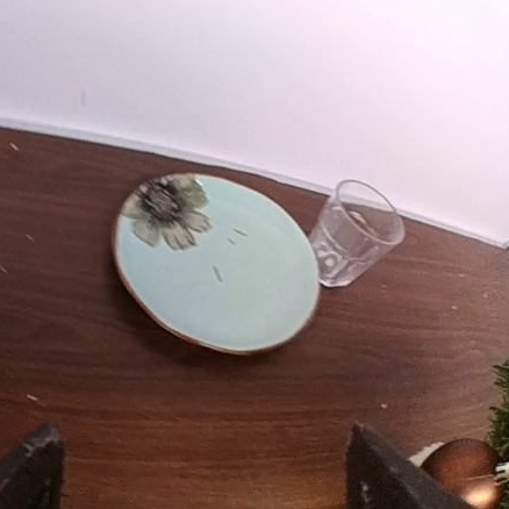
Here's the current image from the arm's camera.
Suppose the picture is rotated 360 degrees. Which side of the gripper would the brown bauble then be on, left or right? right
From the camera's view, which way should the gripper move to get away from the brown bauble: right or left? left
